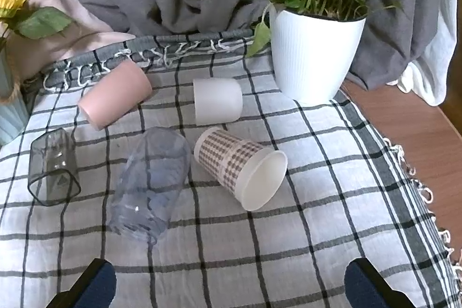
the checked paper cup seen at (x=249, y=168) physical width:
2.3 inches
the checked paper cup seen at (x=249, y=168) maximum length:
4.2 inches
deeper object, the white cup seen at (x=218, y=98) vs the checked paper cup seen at (x=249, y=168):
The white cup
